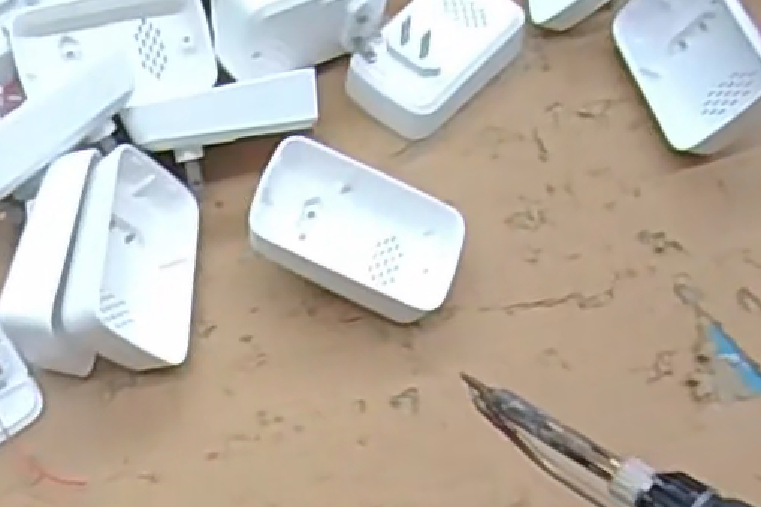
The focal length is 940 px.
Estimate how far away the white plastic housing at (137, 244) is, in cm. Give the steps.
Endpoints: (141, 151), (119, 366)
True size: about 9.8 cm
Apparent size = sqrt((141 - 119)^2 + (366 - 151)^2) = 216 px
Distance = focal length * true size / apparent size = 940 * 9.8 / 216 = 42.6 cm
